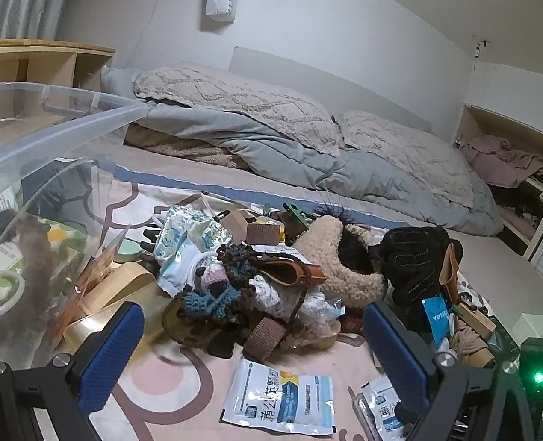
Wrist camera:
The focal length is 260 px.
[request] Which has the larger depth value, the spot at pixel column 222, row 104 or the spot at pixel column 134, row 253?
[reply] The spot at pixel column 222, row 104 is the farther one.
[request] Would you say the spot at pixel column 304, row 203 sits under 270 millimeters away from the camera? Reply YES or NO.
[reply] NO.
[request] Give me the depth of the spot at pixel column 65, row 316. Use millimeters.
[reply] That's 151 millimeters.
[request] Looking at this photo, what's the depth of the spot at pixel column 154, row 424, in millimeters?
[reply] 141 millimeters.
